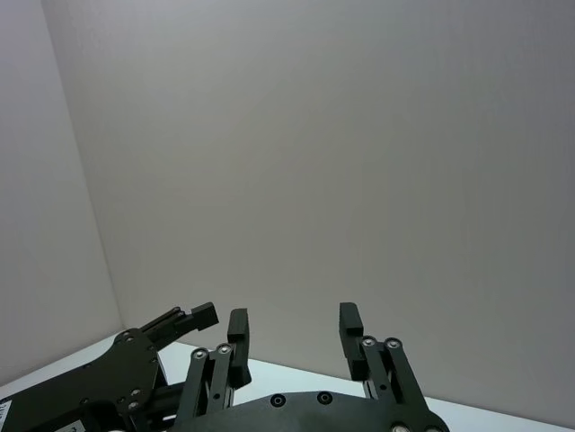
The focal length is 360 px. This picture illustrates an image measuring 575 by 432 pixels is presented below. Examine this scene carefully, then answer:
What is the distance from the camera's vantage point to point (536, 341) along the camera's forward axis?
1.074ft

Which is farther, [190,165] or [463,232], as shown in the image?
[190,165]

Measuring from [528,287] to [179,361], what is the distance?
566 mm

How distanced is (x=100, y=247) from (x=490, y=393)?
2.919ft

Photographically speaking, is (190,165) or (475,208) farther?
(190,165)

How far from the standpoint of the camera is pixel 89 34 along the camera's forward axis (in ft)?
2.40

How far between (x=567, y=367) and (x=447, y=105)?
262 millimetres

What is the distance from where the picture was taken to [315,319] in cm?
48.8

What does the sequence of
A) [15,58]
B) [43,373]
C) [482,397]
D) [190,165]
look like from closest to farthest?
1. [482,397]
2. [190,165]
3. [43,373]
4. [15,58]

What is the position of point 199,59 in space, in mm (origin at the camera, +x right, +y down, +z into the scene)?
(-127, -235, 528)

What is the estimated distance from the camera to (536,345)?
328 mm

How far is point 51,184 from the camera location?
83.6 cm

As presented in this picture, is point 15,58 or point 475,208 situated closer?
point 475,208

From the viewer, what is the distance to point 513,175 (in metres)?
0.31

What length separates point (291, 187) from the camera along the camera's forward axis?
46.9 centimetres

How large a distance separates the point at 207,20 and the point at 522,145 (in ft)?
1.41

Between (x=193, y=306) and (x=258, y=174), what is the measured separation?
329mm

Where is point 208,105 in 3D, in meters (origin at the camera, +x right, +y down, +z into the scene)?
(-0.115, -0.168, 0.537)

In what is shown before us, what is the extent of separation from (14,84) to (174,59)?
49.1cm

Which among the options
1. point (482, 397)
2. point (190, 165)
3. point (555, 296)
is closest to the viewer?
point (555, 296)

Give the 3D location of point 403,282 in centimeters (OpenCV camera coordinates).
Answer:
(13.4, 7.4, 39.8)

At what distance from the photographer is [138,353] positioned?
9.67 inches

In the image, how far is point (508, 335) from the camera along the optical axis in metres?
0.34
